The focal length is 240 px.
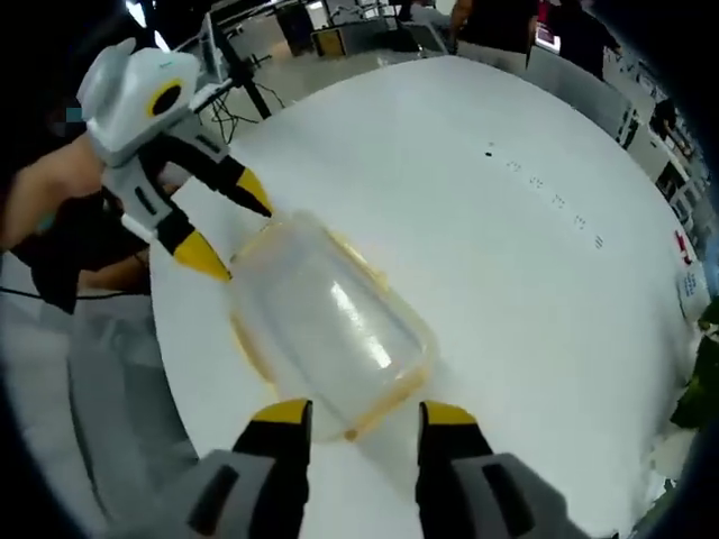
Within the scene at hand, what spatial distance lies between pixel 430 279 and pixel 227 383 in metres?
0.254

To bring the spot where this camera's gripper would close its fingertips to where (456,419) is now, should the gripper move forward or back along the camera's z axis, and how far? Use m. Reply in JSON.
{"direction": "back", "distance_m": 0.048}

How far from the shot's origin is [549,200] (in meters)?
0.231

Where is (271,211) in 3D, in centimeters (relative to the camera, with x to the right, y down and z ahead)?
(-8.1, -6.8, 19.2)

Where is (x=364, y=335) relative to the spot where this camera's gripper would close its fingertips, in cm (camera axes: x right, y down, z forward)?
(-0.9, -1.0, 9.2)

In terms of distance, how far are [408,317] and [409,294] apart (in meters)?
0.022

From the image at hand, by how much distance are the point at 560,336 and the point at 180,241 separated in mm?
341

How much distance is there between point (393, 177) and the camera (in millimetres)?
284

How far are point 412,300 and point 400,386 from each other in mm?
82

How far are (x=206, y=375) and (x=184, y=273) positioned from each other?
176 millimetres

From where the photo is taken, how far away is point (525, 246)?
0.714ft

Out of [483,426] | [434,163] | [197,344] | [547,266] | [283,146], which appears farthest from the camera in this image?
[283,146]

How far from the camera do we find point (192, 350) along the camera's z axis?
0.251m

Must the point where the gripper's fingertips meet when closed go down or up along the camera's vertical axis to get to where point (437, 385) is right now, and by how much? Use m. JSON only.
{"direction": "down", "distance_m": 0.032}

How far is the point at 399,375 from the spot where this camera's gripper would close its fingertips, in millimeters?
80

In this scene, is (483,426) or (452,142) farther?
(452,142)

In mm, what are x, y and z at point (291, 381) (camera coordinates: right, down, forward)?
(-70, 94, 216)

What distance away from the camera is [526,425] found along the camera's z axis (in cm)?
15.6

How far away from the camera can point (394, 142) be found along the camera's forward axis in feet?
1.028

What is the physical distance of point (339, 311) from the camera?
232 mm

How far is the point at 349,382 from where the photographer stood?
206 mm

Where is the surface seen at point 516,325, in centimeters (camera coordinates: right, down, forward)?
(15.1, 3.6, 19.3)

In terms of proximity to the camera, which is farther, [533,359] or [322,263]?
[322,263]

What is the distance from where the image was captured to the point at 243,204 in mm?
179

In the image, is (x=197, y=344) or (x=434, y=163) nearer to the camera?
(x=197, y=344)

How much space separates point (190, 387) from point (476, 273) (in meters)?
0.375

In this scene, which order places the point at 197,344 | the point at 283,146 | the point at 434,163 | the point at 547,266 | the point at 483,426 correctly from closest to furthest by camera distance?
the point at 483,426, the point at 547,266, the point at 197,344, the point at 434,163, the point at 283,146
